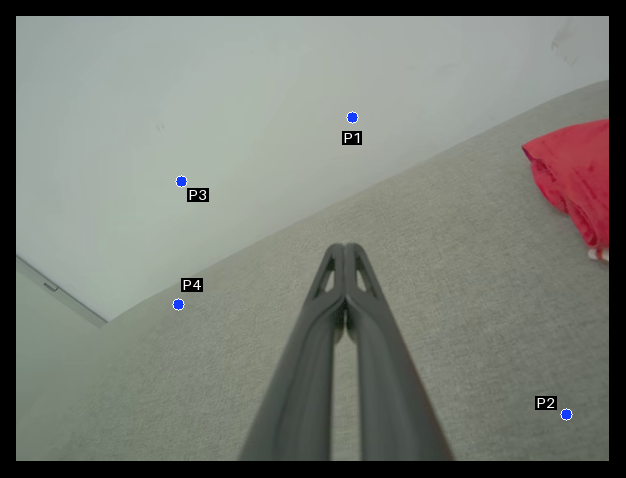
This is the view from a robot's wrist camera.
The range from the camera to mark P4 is 500 millimetres.
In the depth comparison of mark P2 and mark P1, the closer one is mark P2.
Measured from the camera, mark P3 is 726 millimetres away.
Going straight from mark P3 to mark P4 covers 340 millimetres.
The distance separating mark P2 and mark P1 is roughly 566 millimetres.
